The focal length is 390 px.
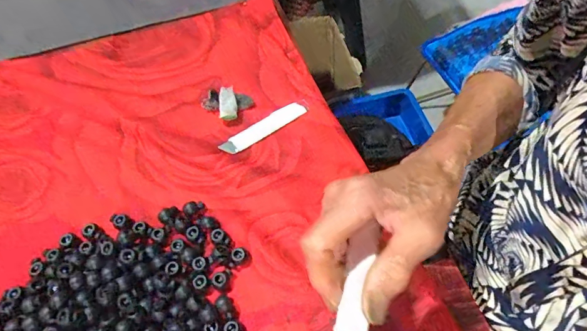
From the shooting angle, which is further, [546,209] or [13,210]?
[13,210]

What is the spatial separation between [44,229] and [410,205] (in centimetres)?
34.1

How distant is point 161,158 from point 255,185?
110 millimetres

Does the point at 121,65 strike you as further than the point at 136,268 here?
Yes

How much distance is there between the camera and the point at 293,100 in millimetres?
443

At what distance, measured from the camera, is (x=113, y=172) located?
40.1 cm

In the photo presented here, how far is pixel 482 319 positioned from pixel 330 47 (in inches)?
30.20

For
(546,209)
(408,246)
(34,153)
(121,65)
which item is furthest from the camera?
(121,65)

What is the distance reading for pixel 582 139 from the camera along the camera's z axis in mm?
244

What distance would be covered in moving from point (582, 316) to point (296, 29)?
0.791 meters

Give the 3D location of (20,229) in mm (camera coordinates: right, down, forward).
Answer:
(-262, 62, 375)

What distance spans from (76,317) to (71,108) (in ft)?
0.825

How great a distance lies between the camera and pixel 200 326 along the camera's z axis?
31.2 cm

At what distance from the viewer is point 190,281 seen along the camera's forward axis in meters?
0.328

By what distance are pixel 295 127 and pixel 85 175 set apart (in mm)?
223

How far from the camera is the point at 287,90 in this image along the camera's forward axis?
1.463 ft

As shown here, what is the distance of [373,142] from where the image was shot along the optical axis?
77.6 cm

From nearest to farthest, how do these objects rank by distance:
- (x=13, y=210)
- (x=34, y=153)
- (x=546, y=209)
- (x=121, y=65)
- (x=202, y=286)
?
(x=546, y=209) → (x=202, y=286) → (x=13, y=210) → (x=34, y=153) → (x=121, y=65)

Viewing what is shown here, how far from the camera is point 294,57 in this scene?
1.576 feet

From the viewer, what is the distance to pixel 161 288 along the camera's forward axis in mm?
321

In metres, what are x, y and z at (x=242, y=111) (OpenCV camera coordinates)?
(-0.056, -0.060, 0.432)

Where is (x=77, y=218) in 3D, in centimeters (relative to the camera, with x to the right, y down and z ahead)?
(-21.0, 5.1, 38.0)

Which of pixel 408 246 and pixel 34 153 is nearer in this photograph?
pixel 408 246
